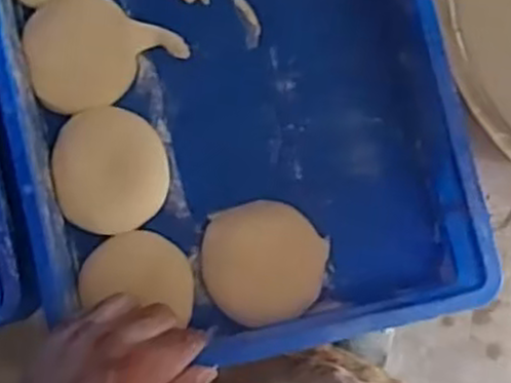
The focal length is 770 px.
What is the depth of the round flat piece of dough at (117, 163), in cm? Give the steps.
Opposite edges: (111, 106), (110, 236)
Physical span: about 9.9 cm
Apparent span = sqrt((111 - 110)^2 + (236 - 106)^2) = 130 px
Distance = focal length * physical span / apparent span = 770 * 9.9 / 130 = 58.6 cm
